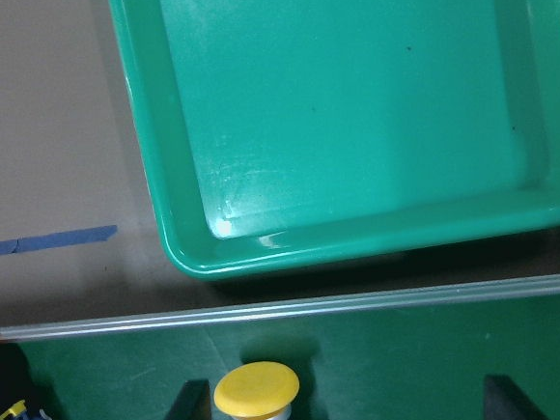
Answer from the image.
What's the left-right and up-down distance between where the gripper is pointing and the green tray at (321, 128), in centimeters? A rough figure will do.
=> Left: 1 centimetre / up: 10 centimetres.
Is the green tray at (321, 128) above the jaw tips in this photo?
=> Yes.
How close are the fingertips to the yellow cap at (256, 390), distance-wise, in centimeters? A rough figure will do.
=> About 7 centimetres.
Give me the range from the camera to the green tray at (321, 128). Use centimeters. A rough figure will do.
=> About 27 centimetres.
